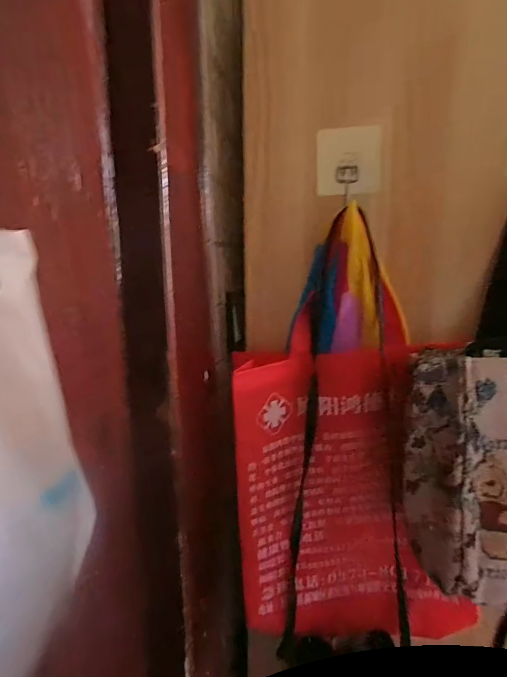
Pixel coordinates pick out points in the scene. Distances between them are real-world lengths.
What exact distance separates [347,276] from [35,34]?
310 mm

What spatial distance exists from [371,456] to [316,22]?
1.570 feet

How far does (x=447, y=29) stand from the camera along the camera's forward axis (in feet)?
1.29

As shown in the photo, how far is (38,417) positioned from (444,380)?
1.215 ft

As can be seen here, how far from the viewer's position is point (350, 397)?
1.468 ft

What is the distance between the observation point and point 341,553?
49.5cm

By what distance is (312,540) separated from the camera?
1.605ft

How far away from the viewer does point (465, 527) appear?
1.151 feet

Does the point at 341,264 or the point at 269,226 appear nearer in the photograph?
the point at 341,264

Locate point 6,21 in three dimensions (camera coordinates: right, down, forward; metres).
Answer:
(-0.137, -0.176, 0.218)

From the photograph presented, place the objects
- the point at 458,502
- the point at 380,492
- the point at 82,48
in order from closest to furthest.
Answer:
the point at 82,48 < the point at 458,502 < the point at 380,492

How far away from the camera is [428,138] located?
1.354 feet

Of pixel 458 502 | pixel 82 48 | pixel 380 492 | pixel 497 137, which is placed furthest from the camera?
pixel 380 492

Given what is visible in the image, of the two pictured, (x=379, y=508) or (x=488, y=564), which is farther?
(x=379, y=508)

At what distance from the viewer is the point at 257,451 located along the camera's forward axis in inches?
17.35

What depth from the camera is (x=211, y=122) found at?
0.47m

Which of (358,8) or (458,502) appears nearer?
(458,502)

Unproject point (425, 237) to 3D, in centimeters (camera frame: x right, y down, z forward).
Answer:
(19.1, -11.2, 43.6)

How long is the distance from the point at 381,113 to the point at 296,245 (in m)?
0.16

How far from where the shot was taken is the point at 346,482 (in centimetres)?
48.1

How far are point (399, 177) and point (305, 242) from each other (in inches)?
4.70

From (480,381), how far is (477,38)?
33.6 centimetres

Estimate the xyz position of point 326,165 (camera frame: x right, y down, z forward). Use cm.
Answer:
(8.0, -18.9, 42.9)
